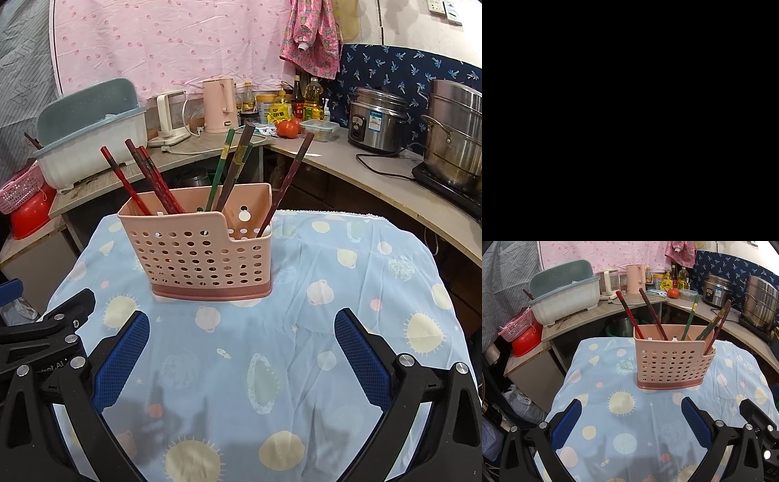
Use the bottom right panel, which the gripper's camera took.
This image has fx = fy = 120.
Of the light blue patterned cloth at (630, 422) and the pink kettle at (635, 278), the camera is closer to the light blue patterned cloth.
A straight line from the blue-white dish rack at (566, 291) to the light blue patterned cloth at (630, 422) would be 60.0 centimeters long.
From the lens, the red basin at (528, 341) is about 51.1 centimeters away.
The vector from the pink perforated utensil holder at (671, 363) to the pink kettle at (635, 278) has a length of 79.6 centimeters.
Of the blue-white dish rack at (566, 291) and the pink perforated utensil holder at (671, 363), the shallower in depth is the pink perforated utensil holder.
